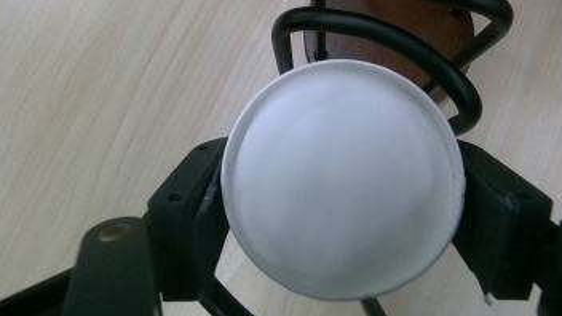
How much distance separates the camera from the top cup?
3.1 inches.
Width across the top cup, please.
2.2 inches.
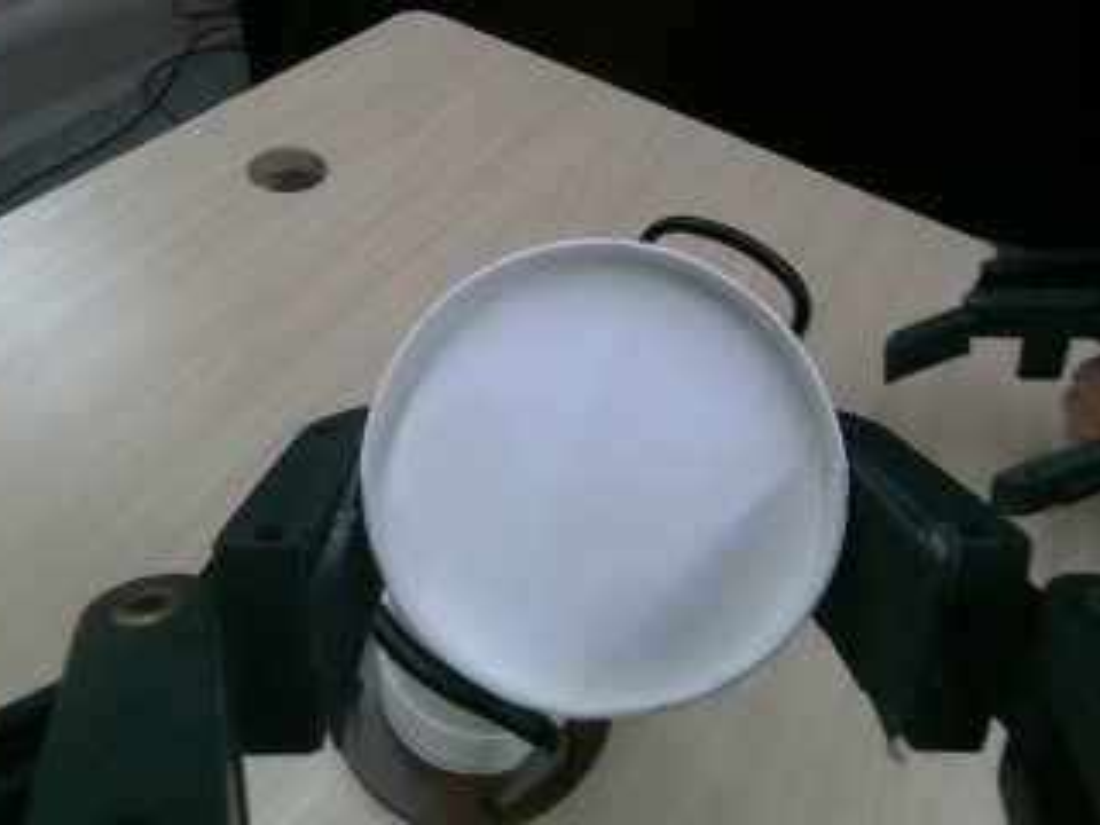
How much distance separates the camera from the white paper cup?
3.3 inches.
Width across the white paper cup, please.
2.1 inches.
